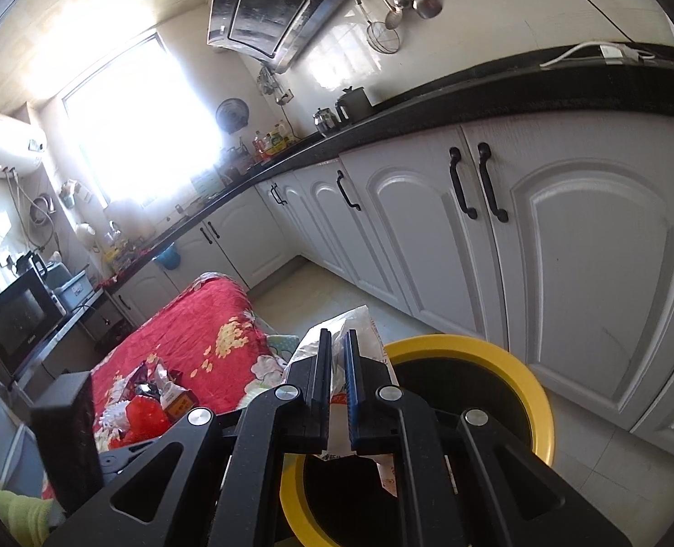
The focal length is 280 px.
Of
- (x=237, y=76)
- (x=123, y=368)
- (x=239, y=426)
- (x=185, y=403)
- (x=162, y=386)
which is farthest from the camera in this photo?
(x=237, y=76)

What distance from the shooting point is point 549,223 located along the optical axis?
30.0cm

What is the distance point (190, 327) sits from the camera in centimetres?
53.5

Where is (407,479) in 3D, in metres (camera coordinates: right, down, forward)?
(0.016, 0.046, 0.048)

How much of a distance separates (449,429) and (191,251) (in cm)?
186.6

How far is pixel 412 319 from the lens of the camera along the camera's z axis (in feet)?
3.454

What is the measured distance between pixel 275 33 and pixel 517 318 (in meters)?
1.701

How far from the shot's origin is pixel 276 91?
6.001ft

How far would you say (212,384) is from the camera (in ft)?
1.105

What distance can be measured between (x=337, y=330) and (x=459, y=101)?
0.331m

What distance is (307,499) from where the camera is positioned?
216 millimetres

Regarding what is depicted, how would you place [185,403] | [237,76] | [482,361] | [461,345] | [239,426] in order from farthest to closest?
1. [237,76]
2. [185,403]
3. [461,345]
4. [482,361]
5. [239,426]

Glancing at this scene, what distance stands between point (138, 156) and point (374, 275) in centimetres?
218.2

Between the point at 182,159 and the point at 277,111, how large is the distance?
894 millimetres

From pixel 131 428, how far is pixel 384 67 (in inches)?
54.46

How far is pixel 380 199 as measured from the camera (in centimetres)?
65.1

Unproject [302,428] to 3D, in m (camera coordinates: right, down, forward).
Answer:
(-0.009, 0.043, 0.068)

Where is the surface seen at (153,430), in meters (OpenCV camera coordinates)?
(-0.219, 0.188, 0.240)

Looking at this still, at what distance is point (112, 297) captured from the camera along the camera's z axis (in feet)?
4.675

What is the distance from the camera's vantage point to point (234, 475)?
0.046 m

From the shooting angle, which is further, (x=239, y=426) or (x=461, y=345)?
(x=461, y=345)

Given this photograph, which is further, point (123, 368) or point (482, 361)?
point (123, 368)

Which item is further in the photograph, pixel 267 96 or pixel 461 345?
pixel 267 96
